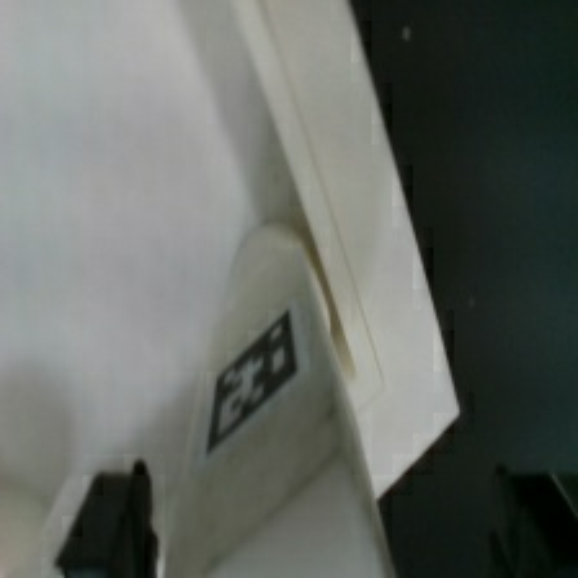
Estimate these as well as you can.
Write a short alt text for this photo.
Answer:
A close-up of a pale piece with a black-and-white square marker, resting against the raised edge of a white surface beside a dark area.
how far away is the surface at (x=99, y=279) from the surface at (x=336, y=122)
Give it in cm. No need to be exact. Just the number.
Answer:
9
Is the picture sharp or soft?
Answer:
Soft and slightly blurry
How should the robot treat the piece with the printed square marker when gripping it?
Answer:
Grip it by its bare sides so the printed marker isn't covered or scratched.
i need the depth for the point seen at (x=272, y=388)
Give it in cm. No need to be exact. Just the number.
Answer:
8
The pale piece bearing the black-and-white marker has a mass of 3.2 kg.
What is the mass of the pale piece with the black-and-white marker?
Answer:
The pale piece has a mass of 3.2 kg.
